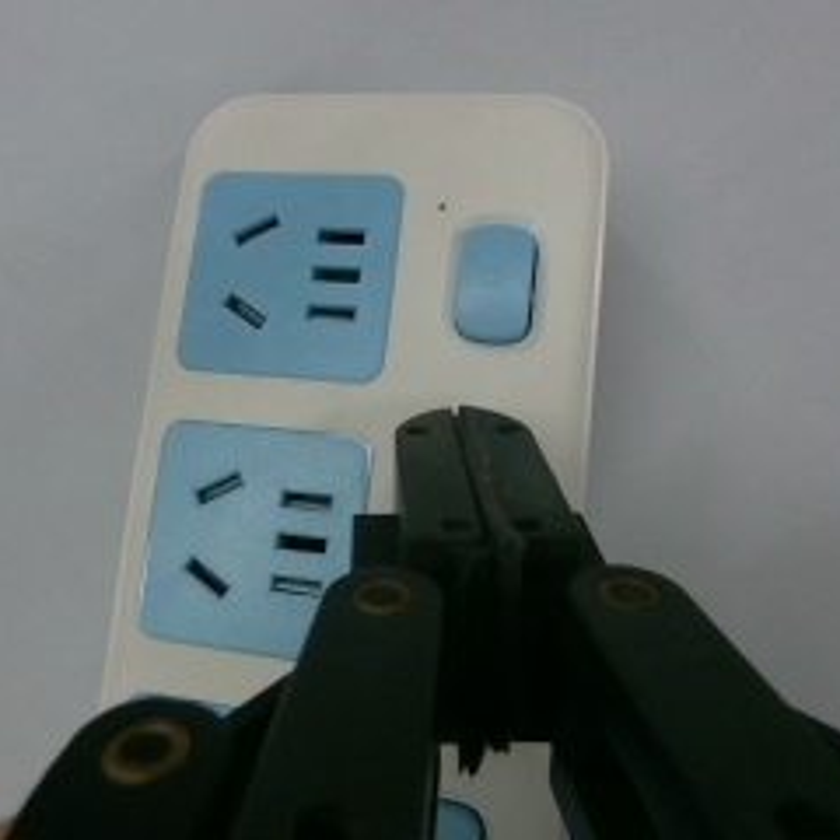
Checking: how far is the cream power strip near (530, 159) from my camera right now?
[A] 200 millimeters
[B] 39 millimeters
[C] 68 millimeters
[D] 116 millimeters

D

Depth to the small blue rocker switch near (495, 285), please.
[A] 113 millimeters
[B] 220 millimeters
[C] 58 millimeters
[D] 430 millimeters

A

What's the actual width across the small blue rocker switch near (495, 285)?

11 millimeters

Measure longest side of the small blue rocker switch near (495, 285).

18 millimeters

